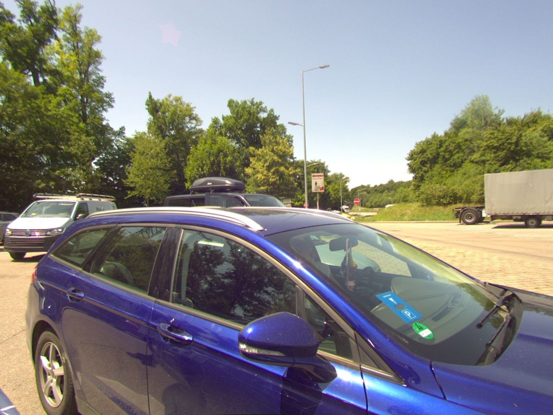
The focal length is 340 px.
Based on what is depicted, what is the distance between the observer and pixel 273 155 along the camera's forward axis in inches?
953

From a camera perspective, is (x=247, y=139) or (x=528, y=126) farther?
(x=247, y=139)

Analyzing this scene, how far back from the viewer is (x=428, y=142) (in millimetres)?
48964

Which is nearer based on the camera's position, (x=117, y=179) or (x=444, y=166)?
(x=117, y=179)

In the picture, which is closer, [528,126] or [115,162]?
[115,162]

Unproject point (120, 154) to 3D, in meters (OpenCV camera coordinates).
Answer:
(-18.17, -5.97, 38.97)

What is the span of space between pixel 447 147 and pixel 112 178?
4182 centimetres

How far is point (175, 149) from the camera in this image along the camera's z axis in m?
45.2

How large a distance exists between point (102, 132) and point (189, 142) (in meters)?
21.1

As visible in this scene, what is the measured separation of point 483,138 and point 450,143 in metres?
3.66

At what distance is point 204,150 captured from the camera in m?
33.9

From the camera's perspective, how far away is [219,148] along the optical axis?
35.1 metres

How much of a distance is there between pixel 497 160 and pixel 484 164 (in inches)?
62.6

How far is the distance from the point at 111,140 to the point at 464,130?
143 ft

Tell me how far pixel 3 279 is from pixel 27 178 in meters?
20.2

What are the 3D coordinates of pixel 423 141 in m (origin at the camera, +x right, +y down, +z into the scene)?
(21.21, -9.22, 51.49)

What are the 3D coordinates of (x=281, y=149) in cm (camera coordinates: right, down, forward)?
(31, -400, 2445)

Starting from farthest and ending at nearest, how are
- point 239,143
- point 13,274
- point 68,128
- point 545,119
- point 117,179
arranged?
point 239,143 > point 545,119 > point 117,179 > point 68,128 > point 13,274

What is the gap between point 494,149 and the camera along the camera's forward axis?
38994mm

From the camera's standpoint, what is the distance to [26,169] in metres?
26.2

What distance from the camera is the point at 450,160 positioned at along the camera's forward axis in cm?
4596

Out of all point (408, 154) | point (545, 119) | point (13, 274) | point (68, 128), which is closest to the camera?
point (13, 274)

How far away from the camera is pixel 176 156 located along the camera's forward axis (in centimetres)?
4469
